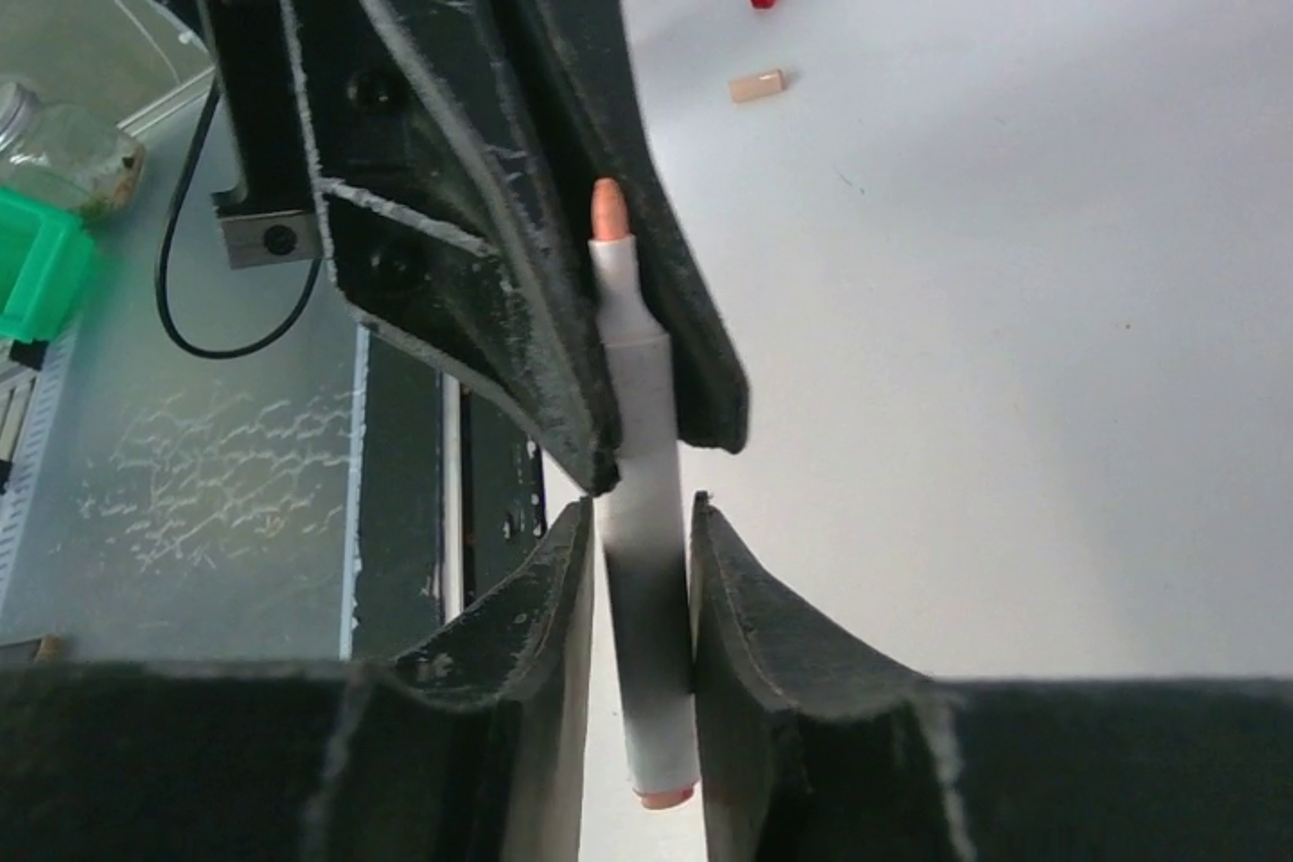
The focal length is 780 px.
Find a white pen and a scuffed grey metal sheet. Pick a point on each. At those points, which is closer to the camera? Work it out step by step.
White pen: at (643, 503), depth ≈ 10.9 cm
Scuffed grey metal sheet: at (184, 539), depth ≈ 51.0 cm
Depths: 10.9 < 51.0
Closer to the camera: white pen
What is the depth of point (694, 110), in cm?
47.1
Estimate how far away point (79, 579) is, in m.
0.54
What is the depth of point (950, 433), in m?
0.33
